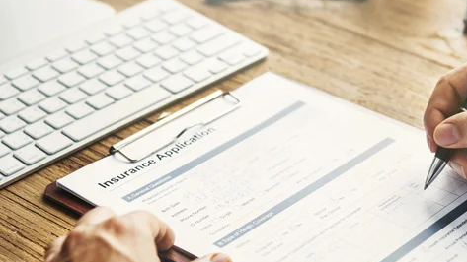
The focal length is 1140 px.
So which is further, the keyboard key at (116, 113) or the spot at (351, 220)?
The keyboard key at (116, 113)
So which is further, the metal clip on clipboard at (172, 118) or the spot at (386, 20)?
The spot at (386, 20)
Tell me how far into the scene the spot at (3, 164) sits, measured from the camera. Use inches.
Around 29.3 inches
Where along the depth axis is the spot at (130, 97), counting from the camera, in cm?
Around 80.6 centimetres
